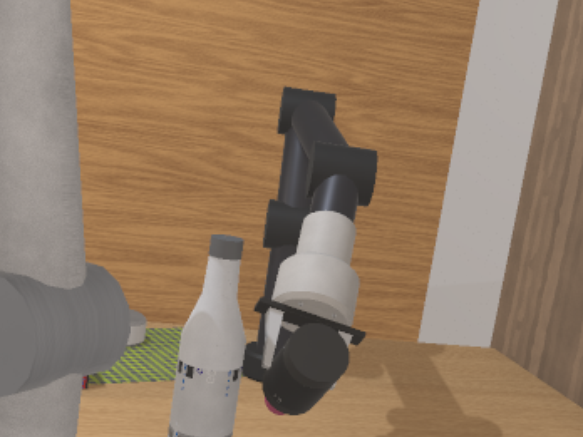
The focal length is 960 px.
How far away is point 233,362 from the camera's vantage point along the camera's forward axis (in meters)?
0.864

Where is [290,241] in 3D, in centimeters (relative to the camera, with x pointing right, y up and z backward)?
(-0.1, -2.9, -118.7)

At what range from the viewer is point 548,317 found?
1.413 meters

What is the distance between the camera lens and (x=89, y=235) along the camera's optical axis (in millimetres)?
1701

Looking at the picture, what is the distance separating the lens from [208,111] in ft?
5.629

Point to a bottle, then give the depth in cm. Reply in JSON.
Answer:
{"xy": [305, 369], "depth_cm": 82.8}

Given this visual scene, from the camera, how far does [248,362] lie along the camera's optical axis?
1209mm

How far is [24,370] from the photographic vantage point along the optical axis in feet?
2.290

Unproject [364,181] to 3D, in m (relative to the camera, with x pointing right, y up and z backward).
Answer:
(0.076, 0.038, -1.006)

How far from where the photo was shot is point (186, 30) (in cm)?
168.2

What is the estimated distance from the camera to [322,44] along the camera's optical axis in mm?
1746
